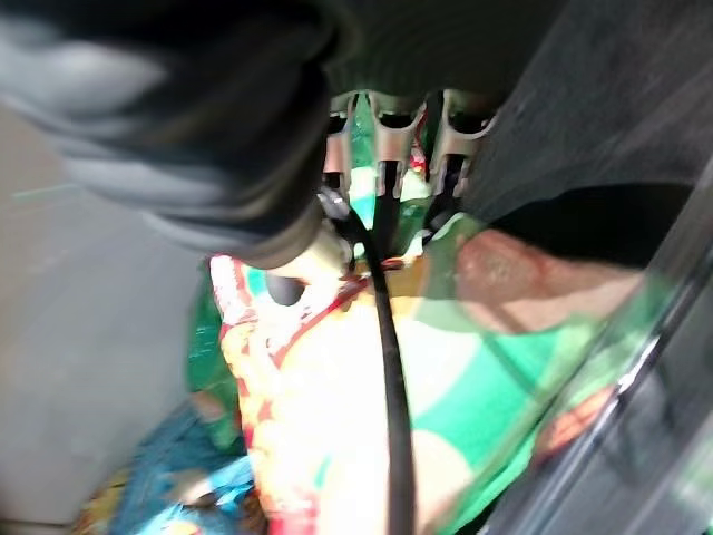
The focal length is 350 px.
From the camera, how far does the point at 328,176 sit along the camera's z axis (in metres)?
0.143

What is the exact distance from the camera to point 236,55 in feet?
0.143

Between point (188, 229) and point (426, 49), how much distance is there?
2.19 inches

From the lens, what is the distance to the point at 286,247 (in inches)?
3.56

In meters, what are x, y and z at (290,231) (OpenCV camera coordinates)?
(-0.012, -0.013, 0.083)

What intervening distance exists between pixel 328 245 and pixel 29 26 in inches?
3.45

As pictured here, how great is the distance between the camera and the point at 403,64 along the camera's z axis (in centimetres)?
6.4

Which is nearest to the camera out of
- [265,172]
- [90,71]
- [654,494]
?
[90,71]

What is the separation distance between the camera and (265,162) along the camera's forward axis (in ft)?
0.193

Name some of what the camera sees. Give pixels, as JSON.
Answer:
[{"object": "snack bag", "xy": [333, 414]}]

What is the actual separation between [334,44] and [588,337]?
13.2 cm

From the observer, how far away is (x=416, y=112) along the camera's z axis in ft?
0.396

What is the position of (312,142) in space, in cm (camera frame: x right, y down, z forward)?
(-0.5, -2.6, 6.5)

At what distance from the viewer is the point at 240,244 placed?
3.09 inches

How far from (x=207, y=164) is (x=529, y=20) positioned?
0.058 meters

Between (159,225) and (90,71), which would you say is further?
(159,225)

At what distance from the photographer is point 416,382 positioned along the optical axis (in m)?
0.136

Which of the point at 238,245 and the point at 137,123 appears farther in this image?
the point at 238,245
